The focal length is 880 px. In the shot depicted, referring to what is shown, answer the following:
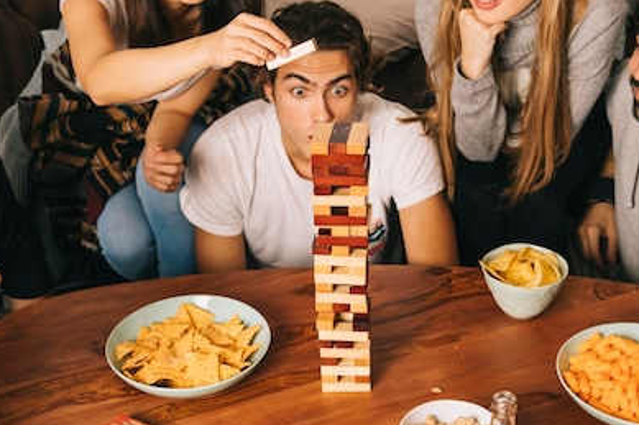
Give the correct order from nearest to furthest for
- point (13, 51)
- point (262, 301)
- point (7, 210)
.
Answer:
point (262, 301), point (7, 210), point (13, 51)

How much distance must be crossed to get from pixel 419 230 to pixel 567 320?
503mm

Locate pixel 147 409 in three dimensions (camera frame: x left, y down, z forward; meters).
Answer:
(0.26, 0.30, 1.35)

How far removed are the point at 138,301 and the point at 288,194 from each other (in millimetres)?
505

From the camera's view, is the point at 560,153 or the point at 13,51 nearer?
the point at 560,153

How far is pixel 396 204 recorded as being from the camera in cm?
196

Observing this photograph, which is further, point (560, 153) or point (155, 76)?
point (560, 153)

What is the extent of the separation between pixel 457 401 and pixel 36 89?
1.82 m

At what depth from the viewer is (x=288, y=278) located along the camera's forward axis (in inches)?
65.9

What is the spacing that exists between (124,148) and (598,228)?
1278mm

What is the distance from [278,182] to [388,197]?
0.83ft

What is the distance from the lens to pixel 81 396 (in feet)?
4.55

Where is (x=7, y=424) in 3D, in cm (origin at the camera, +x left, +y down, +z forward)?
(47, 32, 134)

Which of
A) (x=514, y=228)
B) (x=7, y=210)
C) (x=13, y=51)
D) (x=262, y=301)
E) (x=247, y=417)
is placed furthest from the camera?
(x=13, y=51)

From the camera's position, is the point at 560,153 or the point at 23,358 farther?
the point at 560,153

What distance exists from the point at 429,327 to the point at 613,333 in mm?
306

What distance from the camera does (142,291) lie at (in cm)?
165

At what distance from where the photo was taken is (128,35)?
7.09 feet

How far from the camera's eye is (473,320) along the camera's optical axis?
1.52 meters

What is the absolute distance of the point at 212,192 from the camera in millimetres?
1961

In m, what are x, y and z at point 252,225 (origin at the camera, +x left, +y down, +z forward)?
(0.15, 0.03, 2.03)

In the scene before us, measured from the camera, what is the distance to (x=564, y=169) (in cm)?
227

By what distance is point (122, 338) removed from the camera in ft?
4.88
